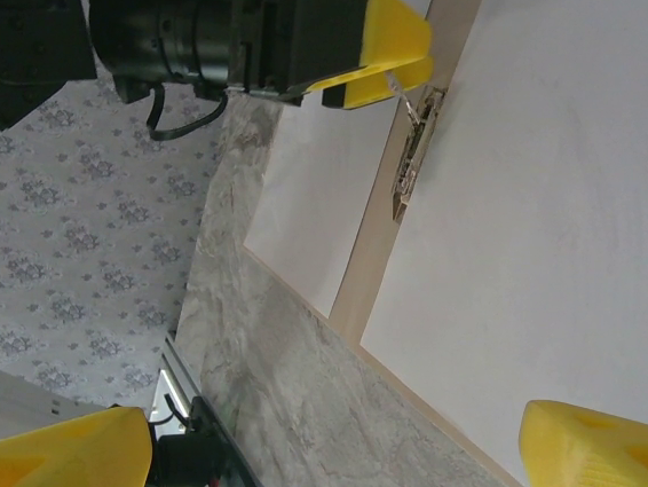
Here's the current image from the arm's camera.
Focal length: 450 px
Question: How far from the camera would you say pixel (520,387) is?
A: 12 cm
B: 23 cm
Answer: B

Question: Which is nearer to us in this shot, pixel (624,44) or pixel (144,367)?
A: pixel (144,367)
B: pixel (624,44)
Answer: B

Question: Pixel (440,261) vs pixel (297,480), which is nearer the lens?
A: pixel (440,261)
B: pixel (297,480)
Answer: A

